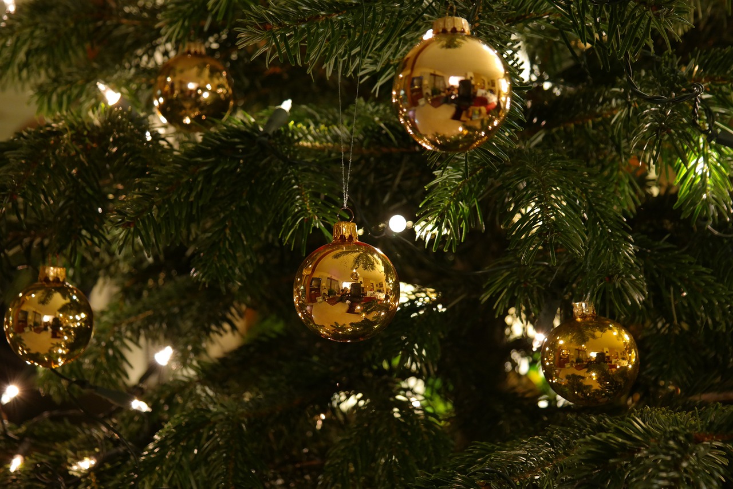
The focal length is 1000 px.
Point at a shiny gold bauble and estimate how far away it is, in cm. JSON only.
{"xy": [452, 89], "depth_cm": 50.9}
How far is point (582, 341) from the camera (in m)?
0.638
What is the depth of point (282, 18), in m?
0.574
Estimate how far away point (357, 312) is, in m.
0.590
